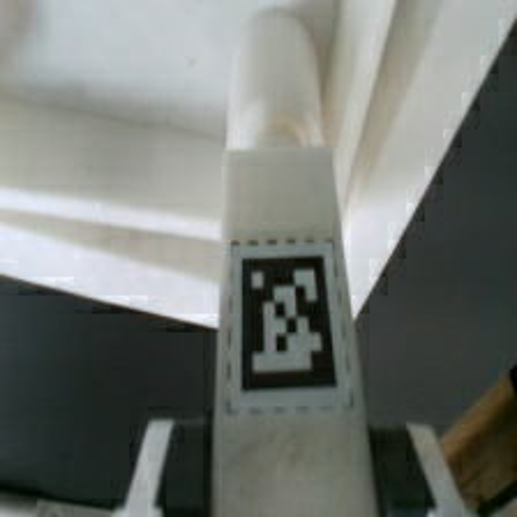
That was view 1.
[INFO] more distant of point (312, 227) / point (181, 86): point (181, 86)
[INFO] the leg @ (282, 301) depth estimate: 0.076 metres
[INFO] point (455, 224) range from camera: 0.181 metres
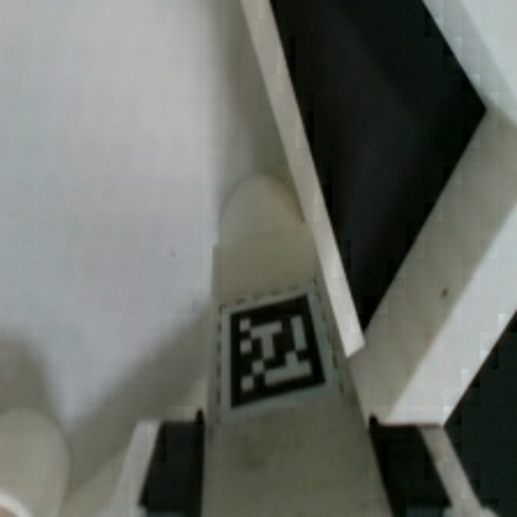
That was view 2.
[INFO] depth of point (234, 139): 0.133 metres
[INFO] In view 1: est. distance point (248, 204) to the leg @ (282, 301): 0.016 metres
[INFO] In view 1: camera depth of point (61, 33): 0.126 metres
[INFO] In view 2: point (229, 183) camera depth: 0.137 metres
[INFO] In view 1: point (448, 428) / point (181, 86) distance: 0.264 metres
